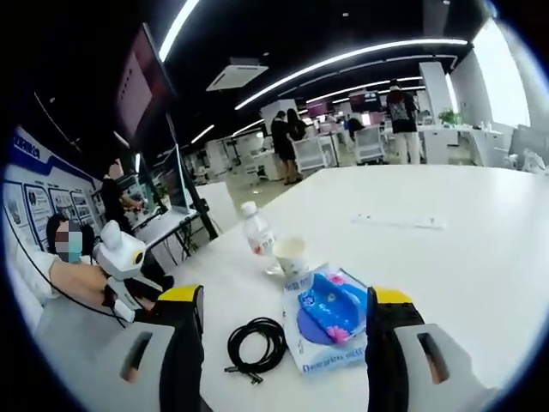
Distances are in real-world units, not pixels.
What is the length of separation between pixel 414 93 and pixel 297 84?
3724mm

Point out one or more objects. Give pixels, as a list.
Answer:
- worktop (446, 257)

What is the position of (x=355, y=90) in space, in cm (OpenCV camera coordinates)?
(223.4, -365.7, 435.3)

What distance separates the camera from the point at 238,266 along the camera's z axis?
485mm

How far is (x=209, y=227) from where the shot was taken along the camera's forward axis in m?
0.781

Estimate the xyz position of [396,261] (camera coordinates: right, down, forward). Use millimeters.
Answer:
(241, 110, 317)

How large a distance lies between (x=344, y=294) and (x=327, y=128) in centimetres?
358.7

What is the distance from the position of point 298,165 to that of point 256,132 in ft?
10.399

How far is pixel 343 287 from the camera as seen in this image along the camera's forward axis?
29.2 cm

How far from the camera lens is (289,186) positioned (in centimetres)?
382.8

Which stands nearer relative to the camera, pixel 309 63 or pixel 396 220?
pixel 396 220

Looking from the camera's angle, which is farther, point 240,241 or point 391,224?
point 240,241

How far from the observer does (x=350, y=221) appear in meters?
0.524

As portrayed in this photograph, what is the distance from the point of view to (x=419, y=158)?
2.205 m

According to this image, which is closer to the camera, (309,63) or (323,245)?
(323,245)

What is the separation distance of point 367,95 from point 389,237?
3.259m

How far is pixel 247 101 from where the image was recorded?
4551 mm

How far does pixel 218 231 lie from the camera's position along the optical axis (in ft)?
7.064
